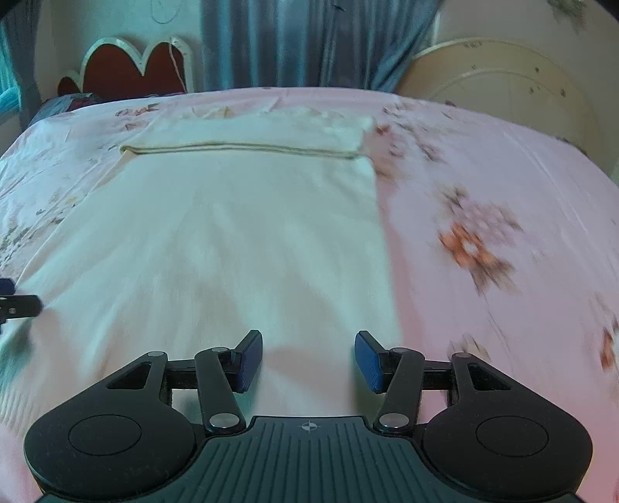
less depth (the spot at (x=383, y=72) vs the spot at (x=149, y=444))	the spot at (x=149, y=444)
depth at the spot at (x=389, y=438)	5.2 cm
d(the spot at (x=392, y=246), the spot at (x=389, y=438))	21.2 cm
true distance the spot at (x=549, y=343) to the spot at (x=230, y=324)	26.1 cm
